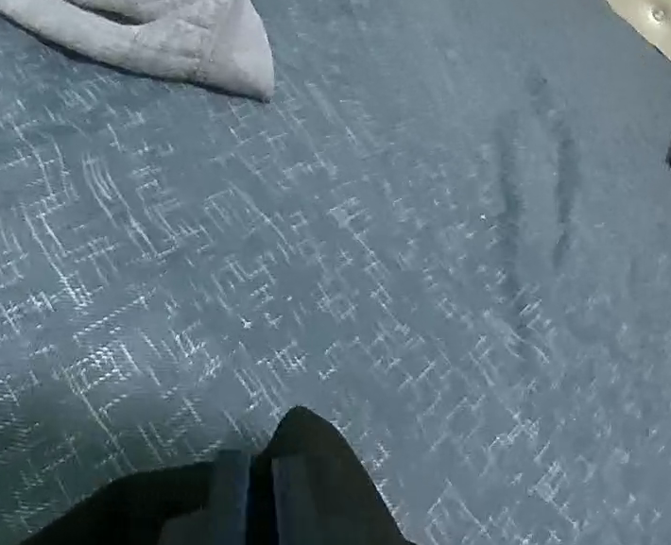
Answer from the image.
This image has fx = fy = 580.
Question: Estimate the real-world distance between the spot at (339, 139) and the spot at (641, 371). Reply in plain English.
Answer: About 22 cm.

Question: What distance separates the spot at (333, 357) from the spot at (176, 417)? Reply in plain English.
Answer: Roughly 7 cm.

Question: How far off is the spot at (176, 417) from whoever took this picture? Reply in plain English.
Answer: It's about 17 cm away.

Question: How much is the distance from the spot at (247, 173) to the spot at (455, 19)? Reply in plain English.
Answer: Somewhere around 30 cm.

